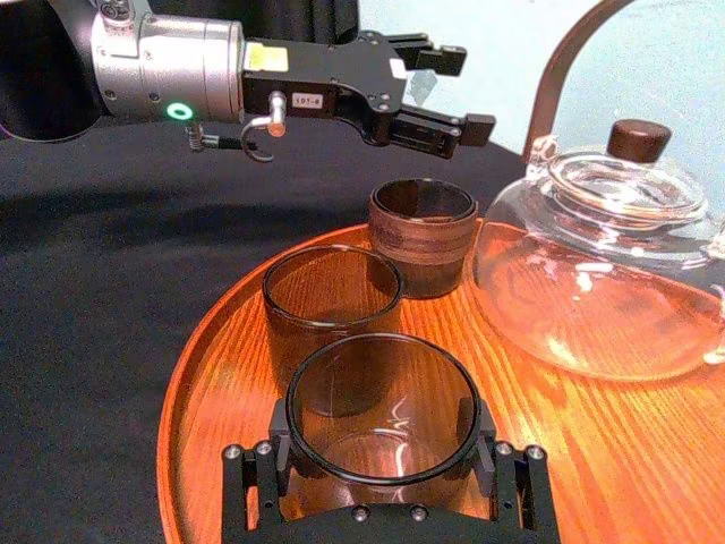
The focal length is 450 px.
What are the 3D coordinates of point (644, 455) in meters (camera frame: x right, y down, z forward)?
(0.129, 0.082, 0.205)

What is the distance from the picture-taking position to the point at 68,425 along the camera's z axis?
0.22 metres

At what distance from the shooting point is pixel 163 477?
178 millimetres

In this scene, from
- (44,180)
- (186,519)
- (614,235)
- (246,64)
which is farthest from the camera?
(44,180)

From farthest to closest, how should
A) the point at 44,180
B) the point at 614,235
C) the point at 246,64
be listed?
the point at 44,180, the point at 246,64, the point at 614,235

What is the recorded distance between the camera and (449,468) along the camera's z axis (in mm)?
147

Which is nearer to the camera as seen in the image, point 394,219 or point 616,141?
point 616,141

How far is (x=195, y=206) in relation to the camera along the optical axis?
0.42m

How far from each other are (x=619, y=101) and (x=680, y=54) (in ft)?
0.20

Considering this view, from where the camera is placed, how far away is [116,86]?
0.816 ft

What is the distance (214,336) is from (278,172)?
0.27 metres

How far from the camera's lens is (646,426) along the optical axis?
0.714ft

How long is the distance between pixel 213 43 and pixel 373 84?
0.09 m

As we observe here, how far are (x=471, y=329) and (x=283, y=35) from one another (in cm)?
81.6

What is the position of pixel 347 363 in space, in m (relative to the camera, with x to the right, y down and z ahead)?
(-0.007, 0.035, 0.184)

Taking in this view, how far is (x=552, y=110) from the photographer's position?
264 mm

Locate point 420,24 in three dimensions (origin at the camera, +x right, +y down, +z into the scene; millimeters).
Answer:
(87, -398, 693)

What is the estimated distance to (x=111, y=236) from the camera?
36.9cm

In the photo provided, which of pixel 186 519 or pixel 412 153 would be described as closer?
pixel 186 519

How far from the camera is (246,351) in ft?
0.84

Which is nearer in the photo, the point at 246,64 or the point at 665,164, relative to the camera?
the point at 665,164

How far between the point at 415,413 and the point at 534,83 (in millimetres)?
482

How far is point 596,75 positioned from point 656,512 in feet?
1.41
